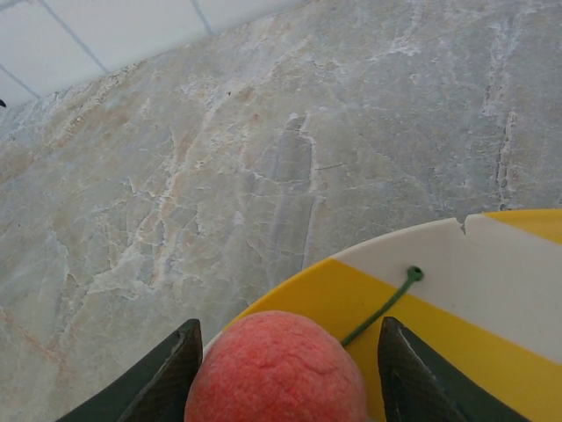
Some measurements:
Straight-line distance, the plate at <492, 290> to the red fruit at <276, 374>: 6.3 cm.
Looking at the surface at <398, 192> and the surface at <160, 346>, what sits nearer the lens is the surface at <160, 346>.
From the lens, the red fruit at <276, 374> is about 7.0 cm away.
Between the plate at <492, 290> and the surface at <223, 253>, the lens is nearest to the plate at <492, 290>.
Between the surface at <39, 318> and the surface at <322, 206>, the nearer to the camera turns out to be the surface at <322, 206>.
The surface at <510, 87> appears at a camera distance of 12.0 cm.
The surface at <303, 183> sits 13.2 cm from the camera.
